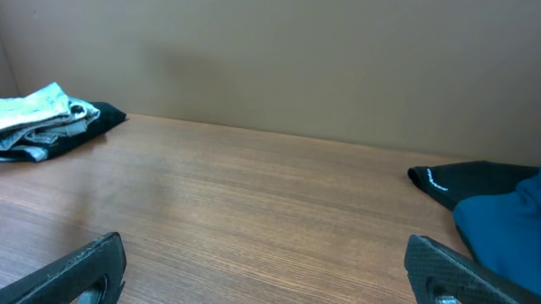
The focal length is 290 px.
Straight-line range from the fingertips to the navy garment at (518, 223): 41 centimetres.
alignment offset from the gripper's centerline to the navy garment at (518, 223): Right: 30 centimetres, then down: 17 centimetres.
